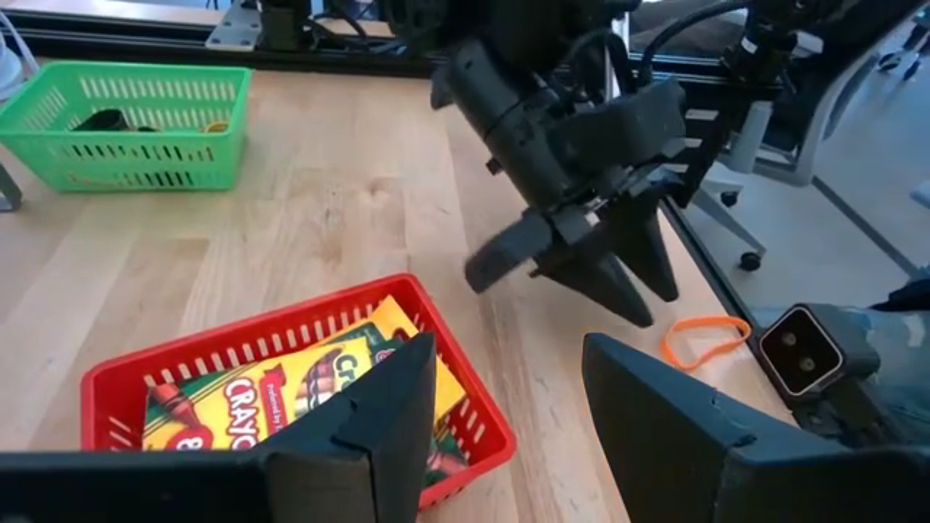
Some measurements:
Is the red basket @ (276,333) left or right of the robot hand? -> Left.
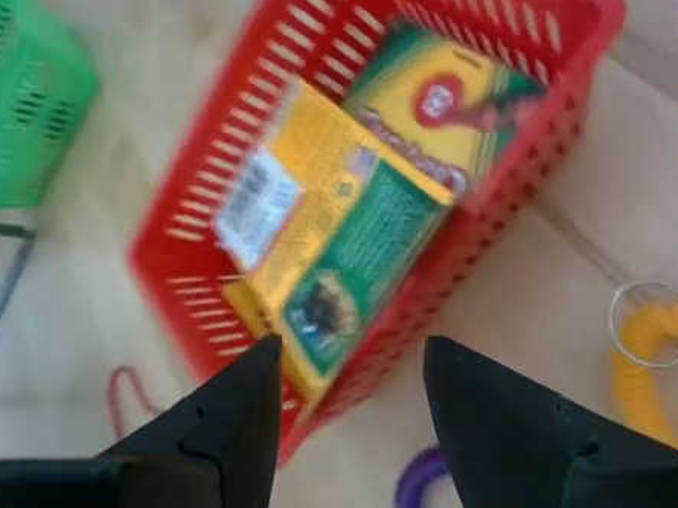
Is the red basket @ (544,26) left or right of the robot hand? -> Right.
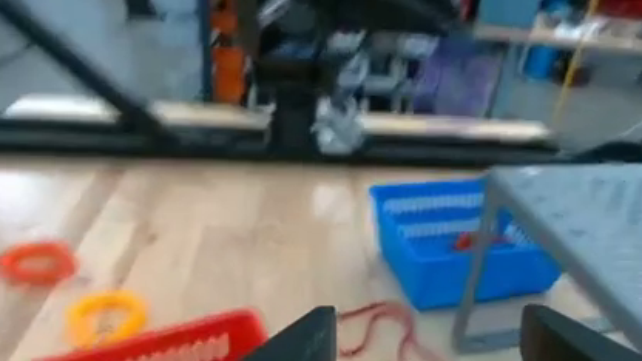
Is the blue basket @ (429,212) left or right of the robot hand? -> Right.
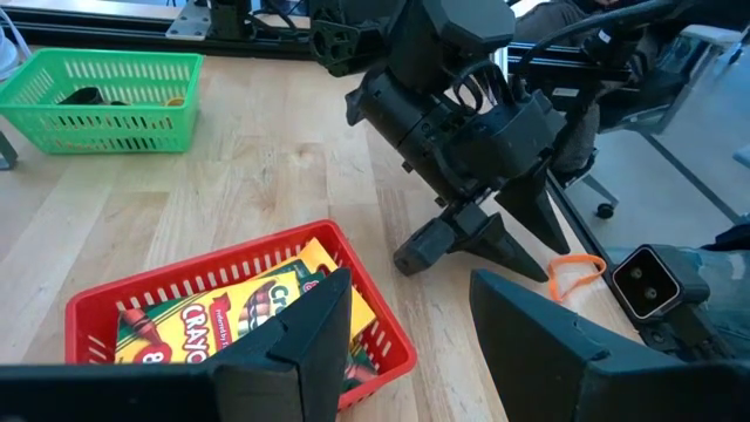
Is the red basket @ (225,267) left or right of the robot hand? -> Left.
